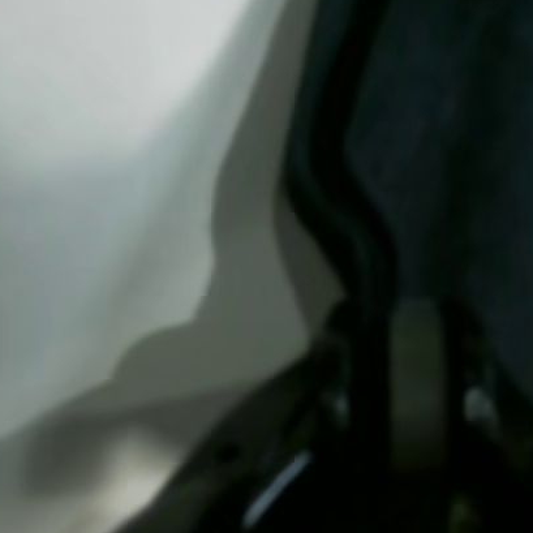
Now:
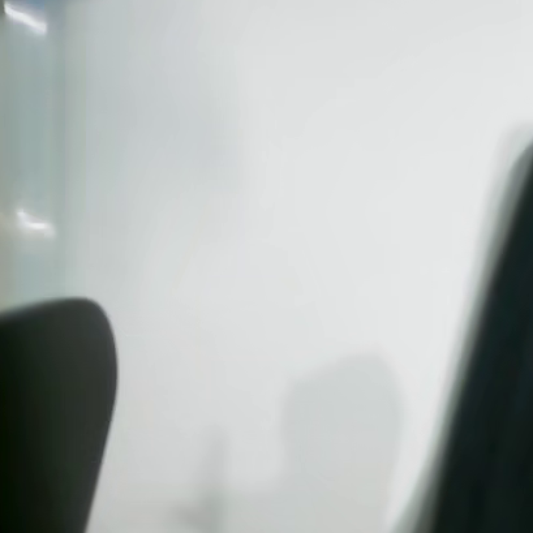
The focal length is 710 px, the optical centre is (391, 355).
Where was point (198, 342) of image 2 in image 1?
out of view
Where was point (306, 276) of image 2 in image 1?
out of view
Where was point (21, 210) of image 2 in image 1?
out of view
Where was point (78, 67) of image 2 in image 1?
out of view
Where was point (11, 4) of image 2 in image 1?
out of view
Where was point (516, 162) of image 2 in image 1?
out of view
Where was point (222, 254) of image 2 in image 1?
out of view
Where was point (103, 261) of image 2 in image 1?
out of view
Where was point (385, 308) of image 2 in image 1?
out of view
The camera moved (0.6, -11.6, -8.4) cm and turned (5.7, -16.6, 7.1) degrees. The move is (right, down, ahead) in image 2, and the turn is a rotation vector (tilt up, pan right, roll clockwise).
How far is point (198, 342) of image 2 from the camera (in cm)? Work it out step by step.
In image 1: out of view, so can't triangulate
Depth by eye ~ 20.1 cm
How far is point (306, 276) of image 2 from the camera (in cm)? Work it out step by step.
In image 1: out of view, so can't triangulate
Depth by eye ~ 20.4 cm
